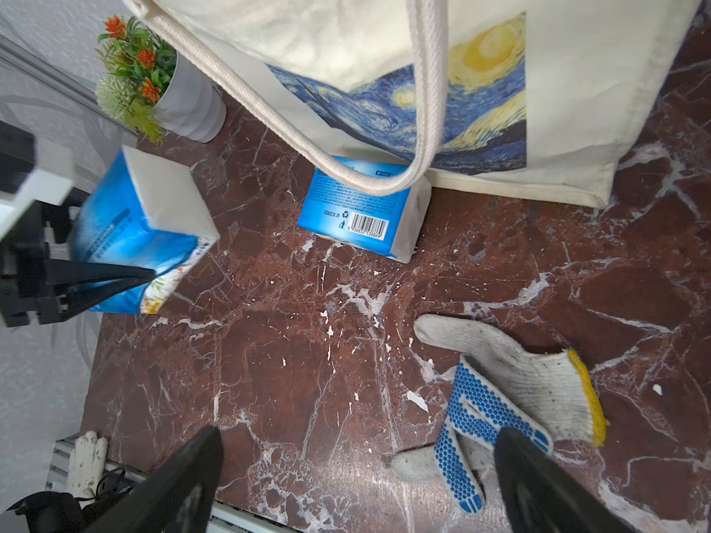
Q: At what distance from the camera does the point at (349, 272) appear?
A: 40.0 centimetres
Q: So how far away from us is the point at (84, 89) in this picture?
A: 70.2 centimetres
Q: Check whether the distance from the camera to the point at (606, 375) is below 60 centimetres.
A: Yes
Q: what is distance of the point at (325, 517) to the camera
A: 34.8 centimetres
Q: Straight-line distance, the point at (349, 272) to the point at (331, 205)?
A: 9.3 centimetres
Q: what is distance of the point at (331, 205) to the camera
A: 34.5 centimetres
